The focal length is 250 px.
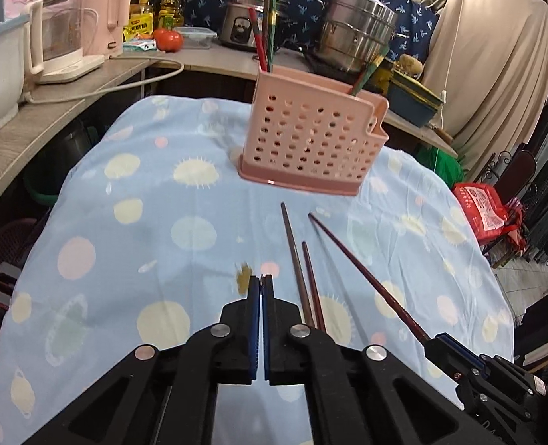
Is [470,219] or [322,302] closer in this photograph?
[322,302]

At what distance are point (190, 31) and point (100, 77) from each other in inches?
17.79

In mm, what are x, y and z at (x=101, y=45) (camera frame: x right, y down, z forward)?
(-421, -441, 372)

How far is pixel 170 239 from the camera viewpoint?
23.5cm

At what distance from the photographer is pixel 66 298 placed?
0.155 metres

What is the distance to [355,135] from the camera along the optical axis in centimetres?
28.2

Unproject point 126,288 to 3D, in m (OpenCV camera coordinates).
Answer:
(-0.132, 0.061, 0.186)

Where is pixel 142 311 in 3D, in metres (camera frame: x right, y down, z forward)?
(-0.112, 0.077, 0.180)

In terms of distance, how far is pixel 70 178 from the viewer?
0.839ft

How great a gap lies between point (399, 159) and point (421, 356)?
1.218ft

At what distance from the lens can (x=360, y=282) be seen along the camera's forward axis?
263 millimetres

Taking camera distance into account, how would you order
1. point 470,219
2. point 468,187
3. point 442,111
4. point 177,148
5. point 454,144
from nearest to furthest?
1. point 177,148
2. point 470,219
3. point 468,187
4. point 442,111
5. point 454,144

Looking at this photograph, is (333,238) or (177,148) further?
(177,148)

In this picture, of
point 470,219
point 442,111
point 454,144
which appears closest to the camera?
point 470,219

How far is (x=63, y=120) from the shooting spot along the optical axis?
23.5 centimetres

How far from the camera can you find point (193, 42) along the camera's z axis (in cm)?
63.6

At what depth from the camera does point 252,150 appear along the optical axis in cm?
29.9

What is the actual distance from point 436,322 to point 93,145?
81.0cm

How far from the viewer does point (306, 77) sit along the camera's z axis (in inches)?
10.98

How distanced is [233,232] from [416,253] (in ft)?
0.851

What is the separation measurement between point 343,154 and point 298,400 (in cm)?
28.2

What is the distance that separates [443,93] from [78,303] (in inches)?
47.93
